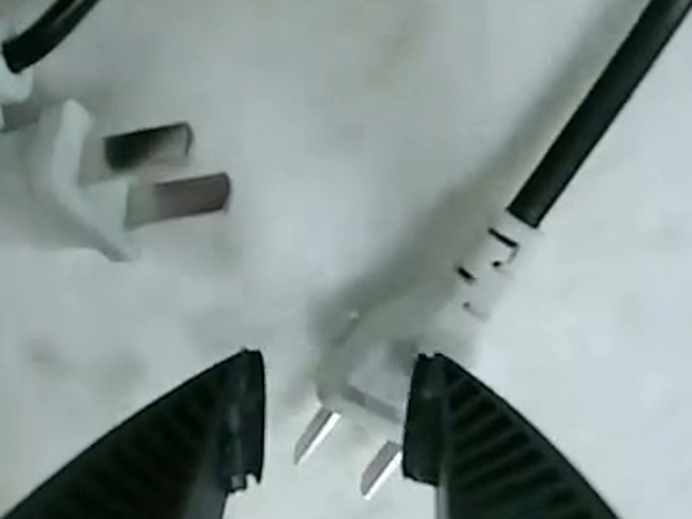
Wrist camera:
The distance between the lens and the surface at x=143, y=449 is 10.7 cm.
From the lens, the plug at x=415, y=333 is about 13.7 cm away.
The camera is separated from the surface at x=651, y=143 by 12.5 cm.
